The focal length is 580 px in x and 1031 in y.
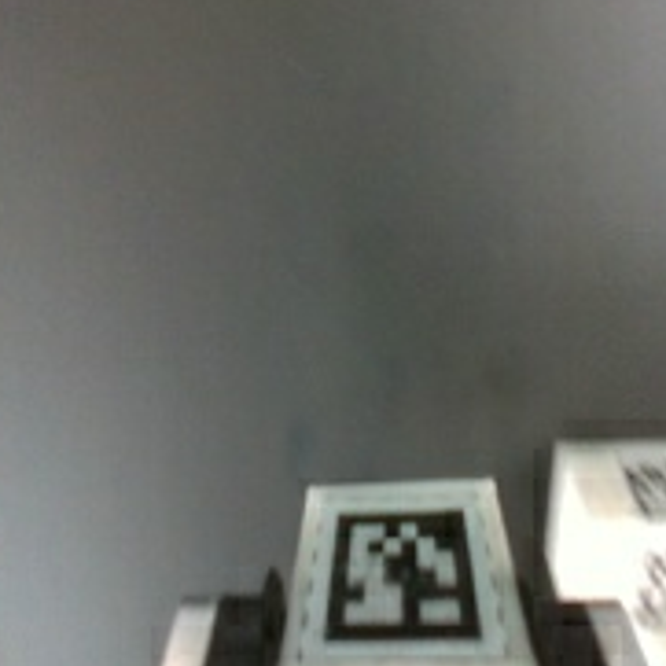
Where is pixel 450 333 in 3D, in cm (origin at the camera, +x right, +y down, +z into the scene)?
(4.5, 0.0, 21.8)

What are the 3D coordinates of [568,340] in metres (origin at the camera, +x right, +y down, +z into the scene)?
(0.089, 0.002, 0.216)

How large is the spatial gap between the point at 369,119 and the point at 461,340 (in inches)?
2.30

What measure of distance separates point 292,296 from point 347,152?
0.037 m

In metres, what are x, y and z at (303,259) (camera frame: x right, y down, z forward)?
(-0.011, -0.015, 0.216)

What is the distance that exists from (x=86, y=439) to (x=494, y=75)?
0.567 feet

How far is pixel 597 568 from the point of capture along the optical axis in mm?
192

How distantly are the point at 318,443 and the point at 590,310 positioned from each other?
0.107 metres

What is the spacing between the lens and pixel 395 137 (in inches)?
8.15

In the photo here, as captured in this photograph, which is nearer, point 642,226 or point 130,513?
point 642,226

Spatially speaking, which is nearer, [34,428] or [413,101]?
[413,101]

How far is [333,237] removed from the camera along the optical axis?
214 mm

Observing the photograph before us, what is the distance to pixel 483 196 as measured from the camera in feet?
0.685

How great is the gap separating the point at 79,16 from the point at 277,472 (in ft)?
0.382

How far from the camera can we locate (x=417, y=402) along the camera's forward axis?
0.224m

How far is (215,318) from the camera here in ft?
0.728

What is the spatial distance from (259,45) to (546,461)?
5.51 inches

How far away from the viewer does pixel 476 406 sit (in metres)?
0.223

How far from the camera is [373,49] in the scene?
0.664 ft

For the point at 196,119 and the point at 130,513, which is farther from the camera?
the point at 130,513

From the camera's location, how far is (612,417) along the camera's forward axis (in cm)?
22.1
